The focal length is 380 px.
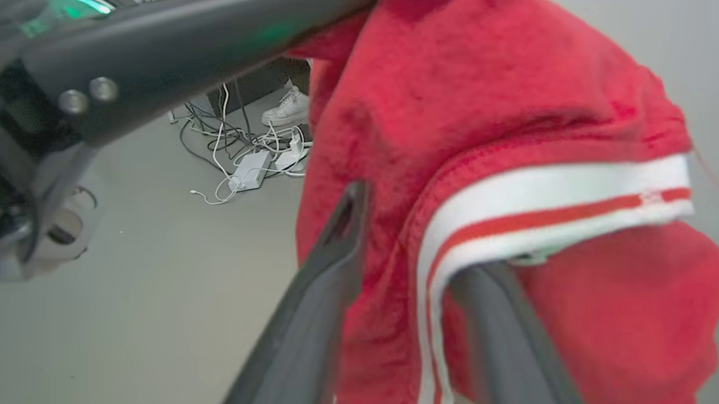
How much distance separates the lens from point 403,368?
0.118 m

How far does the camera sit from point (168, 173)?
1483 millimetres

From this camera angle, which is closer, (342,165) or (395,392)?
(342,165)

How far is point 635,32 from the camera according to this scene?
1.472 feet

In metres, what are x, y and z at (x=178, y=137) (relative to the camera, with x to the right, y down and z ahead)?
(-0.805, -0.294, 1.780)

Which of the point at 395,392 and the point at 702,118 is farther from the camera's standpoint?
the point at 702,118

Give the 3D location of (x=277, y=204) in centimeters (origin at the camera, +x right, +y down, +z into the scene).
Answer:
(-23.3, 0.5, 113.0)

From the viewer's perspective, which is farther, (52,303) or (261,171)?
(261,171)

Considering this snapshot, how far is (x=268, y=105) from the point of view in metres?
1.818

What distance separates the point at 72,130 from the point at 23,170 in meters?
0.011

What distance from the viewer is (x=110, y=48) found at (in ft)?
0.253

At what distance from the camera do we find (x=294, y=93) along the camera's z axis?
1.675 meters

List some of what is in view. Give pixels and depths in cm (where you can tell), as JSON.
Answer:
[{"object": "striped hem", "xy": [536, 207]}, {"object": "white shoe", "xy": [287, 106], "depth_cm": 167.5}, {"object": "power strip", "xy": [250, 169], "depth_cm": 130.4}]

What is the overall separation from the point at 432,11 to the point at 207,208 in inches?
48.06

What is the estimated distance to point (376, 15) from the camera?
3.41 inches

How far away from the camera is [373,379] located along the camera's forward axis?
0.125 meters

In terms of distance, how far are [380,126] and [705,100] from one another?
0.597 m

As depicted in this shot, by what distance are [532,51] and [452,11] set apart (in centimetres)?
1.9
